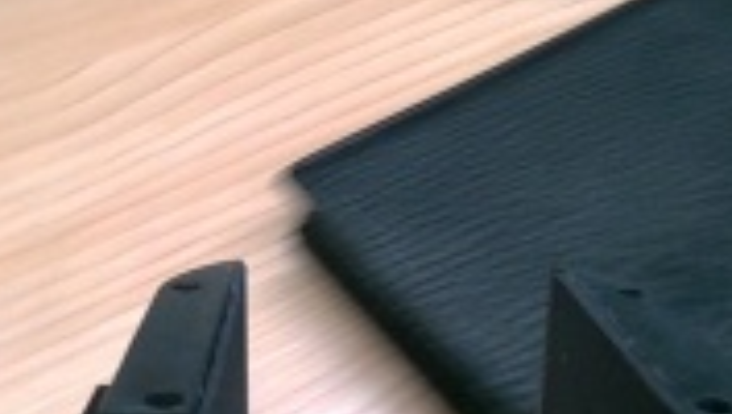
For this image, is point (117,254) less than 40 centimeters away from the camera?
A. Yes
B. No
A
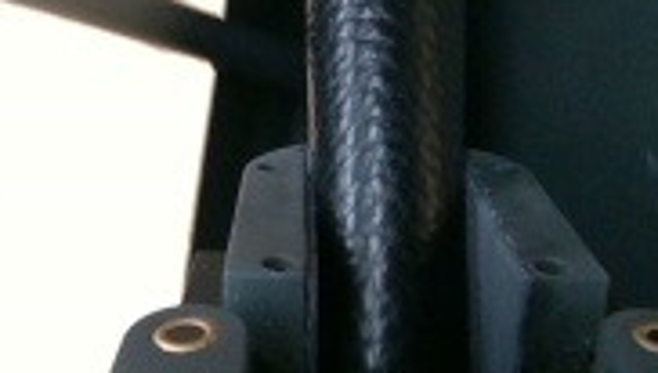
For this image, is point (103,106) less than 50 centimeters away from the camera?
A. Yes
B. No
A
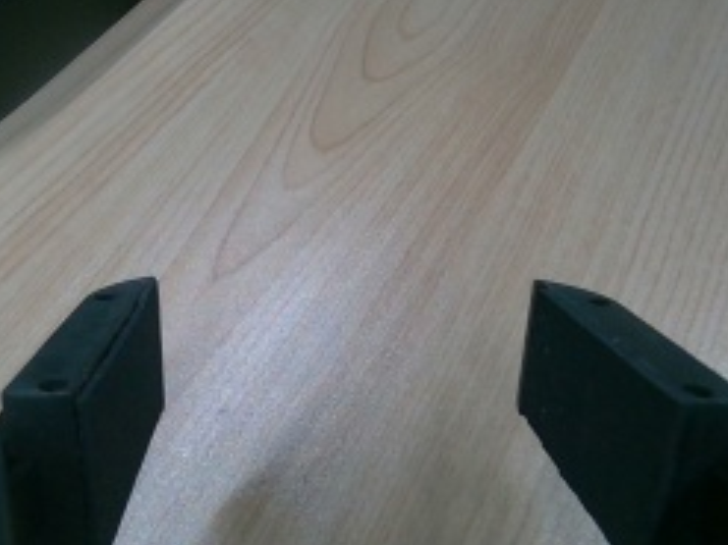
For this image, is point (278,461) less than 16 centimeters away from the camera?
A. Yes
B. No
A
